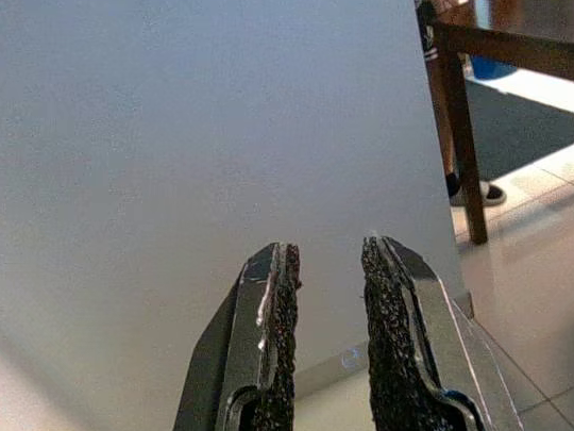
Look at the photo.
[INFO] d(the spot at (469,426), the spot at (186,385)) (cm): 4
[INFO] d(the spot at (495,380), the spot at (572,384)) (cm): 107
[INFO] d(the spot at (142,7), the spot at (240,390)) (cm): 69
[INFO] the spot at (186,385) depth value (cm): 7
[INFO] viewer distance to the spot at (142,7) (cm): 64
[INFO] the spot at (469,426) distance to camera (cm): 6
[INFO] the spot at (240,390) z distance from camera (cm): 7
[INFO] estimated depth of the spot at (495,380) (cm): 7
